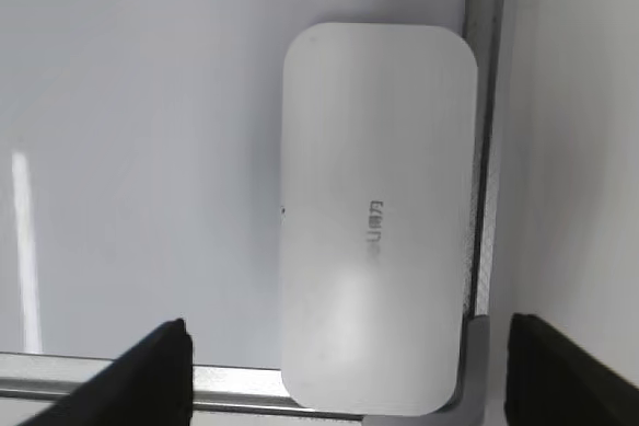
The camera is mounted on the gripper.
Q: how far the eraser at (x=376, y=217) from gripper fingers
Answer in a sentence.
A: The fingertips are 6.7 centimeters from the eraser at (x=376, y=217).
